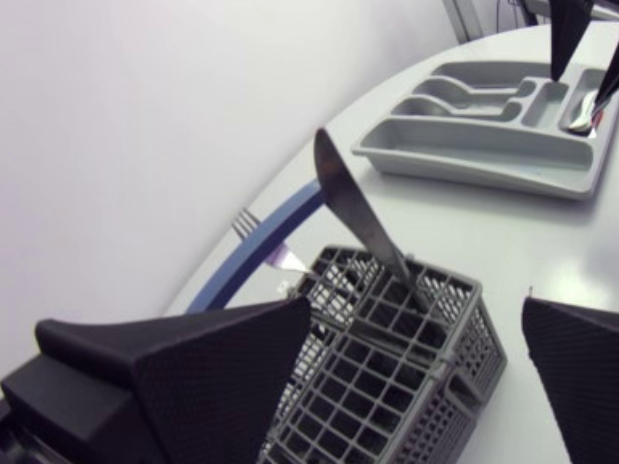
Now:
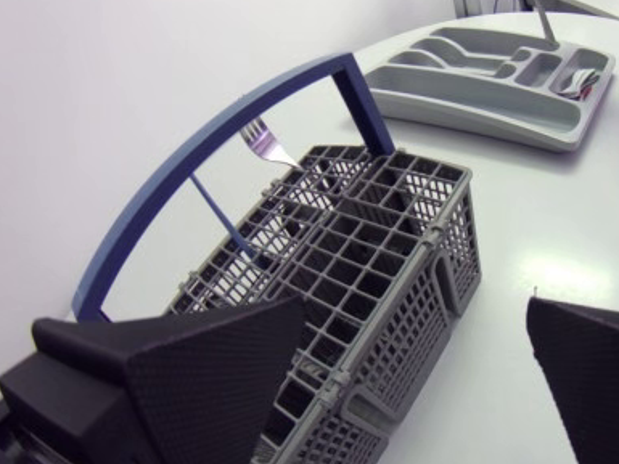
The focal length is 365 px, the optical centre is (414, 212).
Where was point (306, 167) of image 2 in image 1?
[319, 272]
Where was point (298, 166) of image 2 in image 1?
[310, 272]
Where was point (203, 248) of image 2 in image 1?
hidden
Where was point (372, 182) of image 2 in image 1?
[380, 299]
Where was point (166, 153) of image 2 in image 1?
[186, 230]
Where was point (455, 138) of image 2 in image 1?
[469, 194]
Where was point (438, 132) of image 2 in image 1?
[450, 188]
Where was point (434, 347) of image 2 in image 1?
[460, 435]
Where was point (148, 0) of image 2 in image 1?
[140, 83]
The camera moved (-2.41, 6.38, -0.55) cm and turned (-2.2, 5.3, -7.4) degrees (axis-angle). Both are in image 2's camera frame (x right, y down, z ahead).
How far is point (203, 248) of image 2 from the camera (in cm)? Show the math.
Same point in image 1: hidden, so can't triangulate
Depth ≈ 43.6 cm
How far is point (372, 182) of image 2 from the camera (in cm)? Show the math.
Same point in image 1: (380, 299)
Lens distortion: small
Without the rotation = (380, 299) rotated by (2.2, -5.3, 7.4) degrees = (336, 278)
Disparity in y = 278 - 182 = 96 px
Pixels from centre = 278 - 212 = 66 px
Depth = (focal length · move down - pixels from centre · move ahead) / disparity = (365 · 6.38 - 66 · (-0.55)) / 96 = (2328.7 - (-36.3)) / 96 = 2365 / 96 = 24.6 cm
